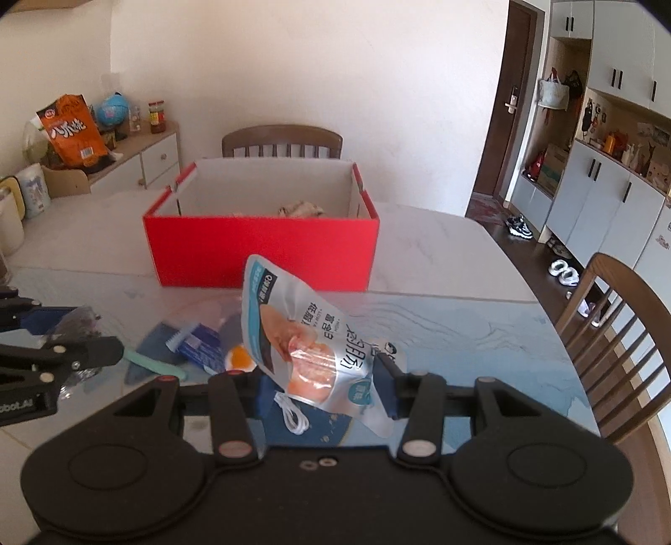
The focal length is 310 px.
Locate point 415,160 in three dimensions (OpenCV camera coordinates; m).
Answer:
(0.350, -0.510, 1.158)

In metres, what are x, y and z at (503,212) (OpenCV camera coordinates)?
(1.620, -0.691, 2.533)

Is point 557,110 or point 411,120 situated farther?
point 557,110

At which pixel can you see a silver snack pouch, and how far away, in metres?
(302,336), 0.125 metres

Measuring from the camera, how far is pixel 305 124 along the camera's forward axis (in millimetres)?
1082

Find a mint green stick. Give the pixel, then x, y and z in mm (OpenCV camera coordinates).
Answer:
(153, 363), at (-181, 79, 279)

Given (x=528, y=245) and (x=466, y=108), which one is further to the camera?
(x=528, y=245)

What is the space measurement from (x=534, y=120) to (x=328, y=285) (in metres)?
2.914

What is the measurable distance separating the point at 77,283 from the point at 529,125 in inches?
124.25

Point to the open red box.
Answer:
(260, 247)

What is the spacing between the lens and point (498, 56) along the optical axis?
827 millimetres

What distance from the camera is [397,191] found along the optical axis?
1250 mm

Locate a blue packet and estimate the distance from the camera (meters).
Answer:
[197,344], 0.297 meters

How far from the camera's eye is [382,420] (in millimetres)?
127

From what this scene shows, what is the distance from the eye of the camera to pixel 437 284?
42.9cm

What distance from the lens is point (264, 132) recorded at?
1.022 m

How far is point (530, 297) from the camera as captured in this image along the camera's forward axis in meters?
0.427

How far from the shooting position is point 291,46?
0.876m

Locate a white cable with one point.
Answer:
[294, 417]

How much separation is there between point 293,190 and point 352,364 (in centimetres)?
43.8

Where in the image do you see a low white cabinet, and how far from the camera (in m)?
(139,162), 0.836 m

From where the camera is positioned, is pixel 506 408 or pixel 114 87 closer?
pixel 506 408

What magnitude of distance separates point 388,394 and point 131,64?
1.472 meters
